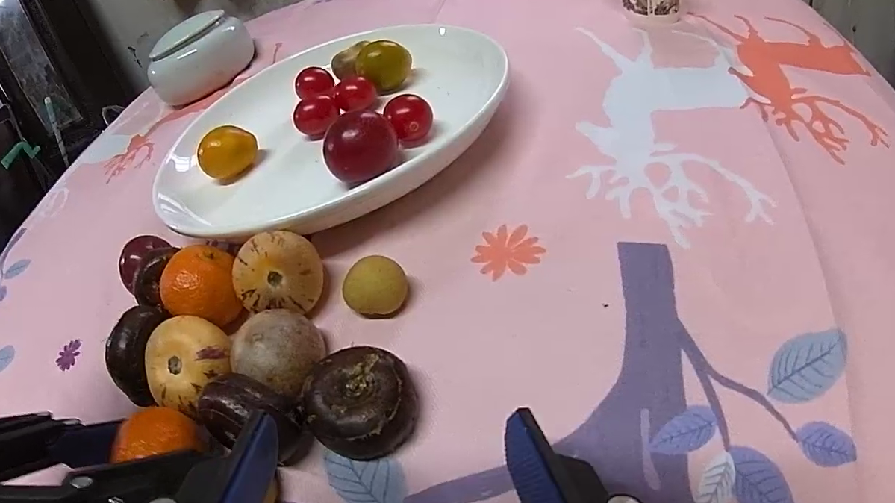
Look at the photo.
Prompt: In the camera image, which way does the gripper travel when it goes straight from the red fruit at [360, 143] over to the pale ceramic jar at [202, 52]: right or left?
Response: left

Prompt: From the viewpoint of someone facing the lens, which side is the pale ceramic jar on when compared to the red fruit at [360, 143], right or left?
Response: right

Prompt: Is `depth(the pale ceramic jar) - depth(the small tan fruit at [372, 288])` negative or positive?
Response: positive

